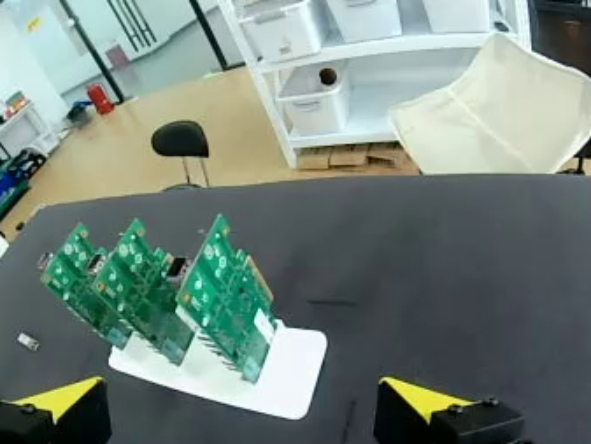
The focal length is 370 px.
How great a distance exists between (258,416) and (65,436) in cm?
22.9

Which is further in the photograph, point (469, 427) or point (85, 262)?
point (85, 262)

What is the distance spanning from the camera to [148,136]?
283.4cm

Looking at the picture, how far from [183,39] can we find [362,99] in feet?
8.142

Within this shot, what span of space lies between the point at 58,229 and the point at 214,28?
10.509 feet

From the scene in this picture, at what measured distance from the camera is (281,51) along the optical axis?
137.8 centimetres

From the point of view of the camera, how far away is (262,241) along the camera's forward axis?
41.6 centimetres

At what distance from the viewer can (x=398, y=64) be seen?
173.8 centimetres

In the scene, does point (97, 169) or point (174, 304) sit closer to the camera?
point (174, 304)

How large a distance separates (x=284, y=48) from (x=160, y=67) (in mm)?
2844

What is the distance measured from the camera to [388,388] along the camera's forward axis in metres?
0.097

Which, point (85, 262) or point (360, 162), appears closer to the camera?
point (85, 262)

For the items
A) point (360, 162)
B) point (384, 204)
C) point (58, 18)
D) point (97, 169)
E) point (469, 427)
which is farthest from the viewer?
point (58, 18)

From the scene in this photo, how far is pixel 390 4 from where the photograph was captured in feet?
3.788

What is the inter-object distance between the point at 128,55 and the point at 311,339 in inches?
166.54

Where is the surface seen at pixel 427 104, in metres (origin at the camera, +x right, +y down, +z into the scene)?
(0.428, -0.382, 1.104)

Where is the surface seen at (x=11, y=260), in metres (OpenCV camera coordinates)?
(-0.588, 0.068, 0.603)

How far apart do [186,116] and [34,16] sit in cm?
280.9

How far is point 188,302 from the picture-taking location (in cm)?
19.1

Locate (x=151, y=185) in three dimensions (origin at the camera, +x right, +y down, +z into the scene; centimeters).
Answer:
(-89.4, -24.3, 219.7)

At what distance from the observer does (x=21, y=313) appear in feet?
1.525

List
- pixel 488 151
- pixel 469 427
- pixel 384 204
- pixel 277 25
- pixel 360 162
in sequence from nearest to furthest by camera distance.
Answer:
pixel 469 427 → pixel 384 204 → pixel 488 151 → pixel 277 25 → pixel 360 162

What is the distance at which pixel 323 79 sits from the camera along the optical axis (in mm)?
1455
